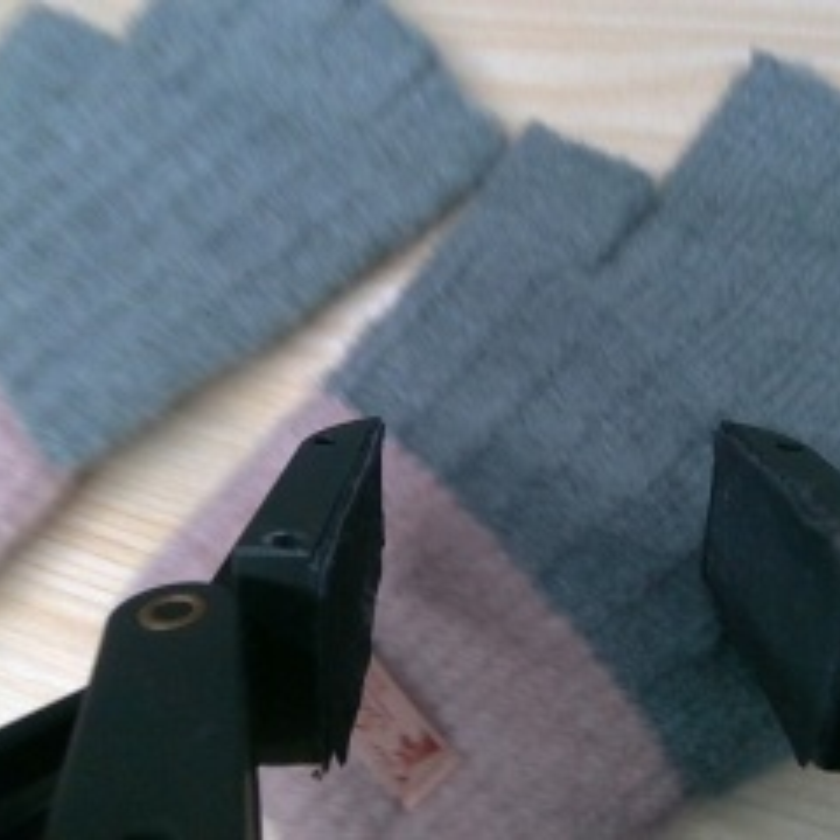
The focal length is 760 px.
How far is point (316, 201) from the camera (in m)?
0.143
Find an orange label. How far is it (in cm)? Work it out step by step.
Pixel: (404, 750)
Edges: (363, 758), (419, 711)
Apparent span = sqrt((419 - 363)^2 + (758 - 711)^2) = 73 px
Actual span: about 1.0 cm
Distance = focal length * actual span / apparent span = 760 * 1.0 / 73 = 10.4 cm
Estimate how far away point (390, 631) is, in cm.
11.0
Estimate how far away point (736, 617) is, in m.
0.085
